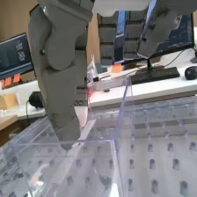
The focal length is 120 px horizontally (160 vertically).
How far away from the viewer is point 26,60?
4.623ft

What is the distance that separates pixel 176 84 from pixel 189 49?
472mm

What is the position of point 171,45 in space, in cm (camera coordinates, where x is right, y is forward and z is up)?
(46.8, 77.5, 25.8)

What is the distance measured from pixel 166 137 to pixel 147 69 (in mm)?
772

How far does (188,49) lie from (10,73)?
1.822m

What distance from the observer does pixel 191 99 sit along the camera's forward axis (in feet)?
0.802

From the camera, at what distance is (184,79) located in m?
0.564

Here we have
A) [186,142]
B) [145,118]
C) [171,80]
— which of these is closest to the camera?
[186,142]

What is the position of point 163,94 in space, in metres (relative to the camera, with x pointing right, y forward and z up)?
(0.275, 0.520, 0.012)

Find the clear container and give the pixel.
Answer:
(110,149)

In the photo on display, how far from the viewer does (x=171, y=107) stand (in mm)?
239

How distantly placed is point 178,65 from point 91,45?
82.13 inches

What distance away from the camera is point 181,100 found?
251mm

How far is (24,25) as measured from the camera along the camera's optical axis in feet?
8.166

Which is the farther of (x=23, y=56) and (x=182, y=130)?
(x=23, y=56)

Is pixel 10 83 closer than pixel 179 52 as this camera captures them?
No

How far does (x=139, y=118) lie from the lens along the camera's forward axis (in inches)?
9.49

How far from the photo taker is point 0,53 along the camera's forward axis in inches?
56.56
